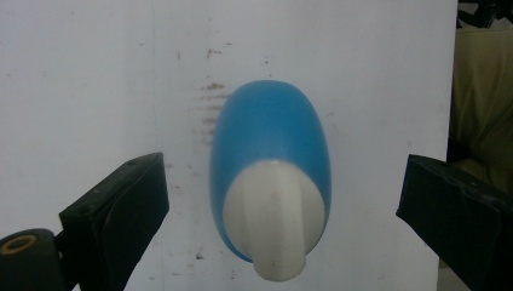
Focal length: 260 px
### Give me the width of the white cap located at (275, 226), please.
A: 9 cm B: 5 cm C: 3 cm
C

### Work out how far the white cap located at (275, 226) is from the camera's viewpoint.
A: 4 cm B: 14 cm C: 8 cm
C

